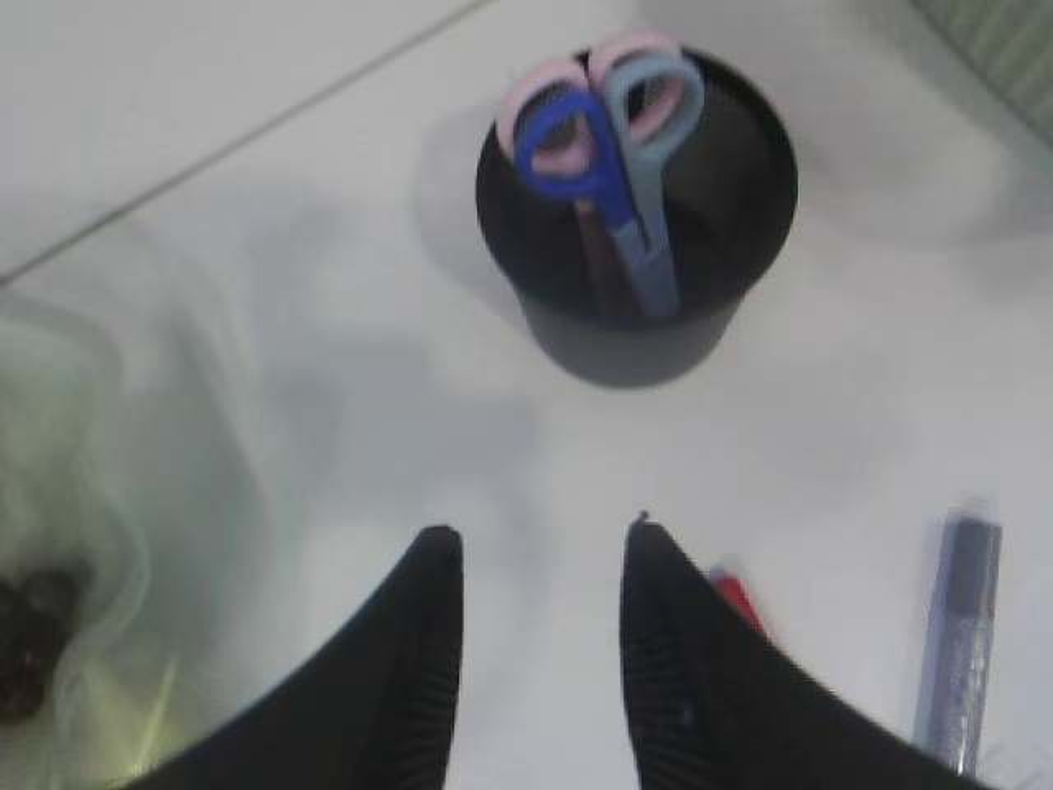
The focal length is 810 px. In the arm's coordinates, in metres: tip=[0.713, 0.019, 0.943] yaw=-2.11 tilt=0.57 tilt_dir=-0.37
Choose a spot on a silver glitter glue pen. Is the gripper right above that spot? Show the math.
Silver glitter glue pen: pixel (966, 632)
Going straight down, the gripper lands at: (587, 550)
Gap right in the image ≈ 0.122 m
Gap up in the image ≈ -0.023 m
Image right, in the arm's axes = (cos(yaw), sin(yaw)) = (cos(-2.11), sin(-2.11)) = (-0.513, -0.858)
Image up, in the arm's axes = (-sin(yaw), cos(yaw)) = (0.858, -0.513)
Move = gap right × image right + gap up × image up = 0.122 × (-0.513, -0.858) + (-0.023) × (0.858, -0.513) = (-0.082, -0.093) m
Target = tip + move = (0.713, 0.019) + (-0.082, -0.093) = (0.631, -0.074) m
Length of the move = √((-0.082)² + (-0.093)²) = 0.124 m
Lined up (within 0.02 m)? 0.124 ≥ 0.02, so no
